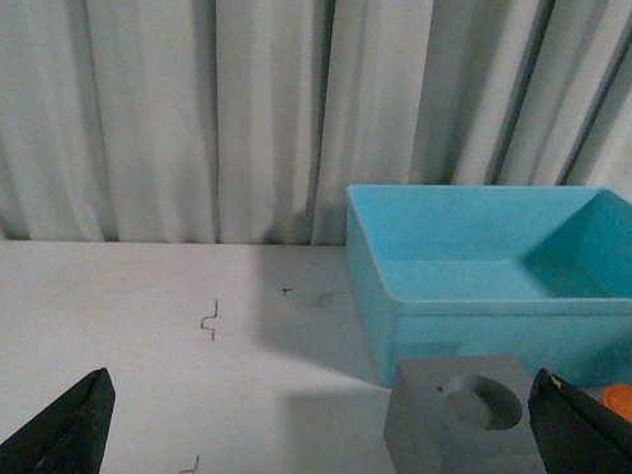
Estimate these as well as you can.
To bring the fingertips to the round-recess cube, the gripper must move 116 millimeters to the right, 178 millimeters down and 125 millimeters forward.
